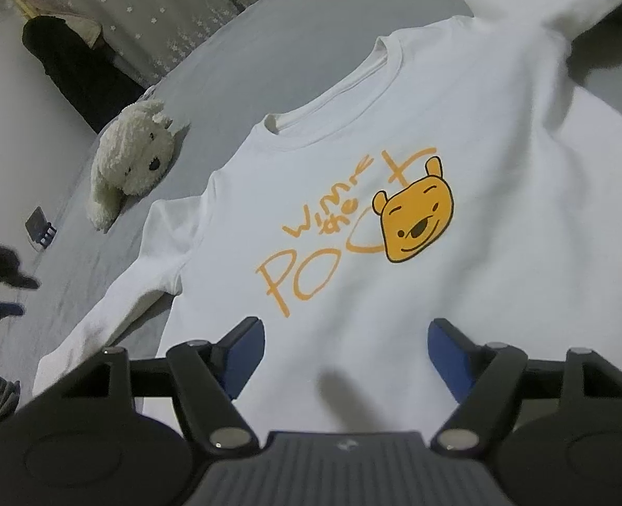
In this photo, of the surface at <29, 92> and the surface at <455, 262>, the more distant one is the surface at <29, 92>.
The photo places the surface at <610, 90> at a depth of 6.0 inches.
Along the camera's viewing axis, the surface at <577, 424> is 2.1 inches out.
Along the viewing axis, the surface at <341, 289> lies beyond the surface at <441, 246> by 1.0 inches.
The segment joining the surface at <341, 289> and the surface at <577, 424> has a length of 5.8 inches.
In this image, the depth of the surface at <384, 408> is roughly 5.9 inches.
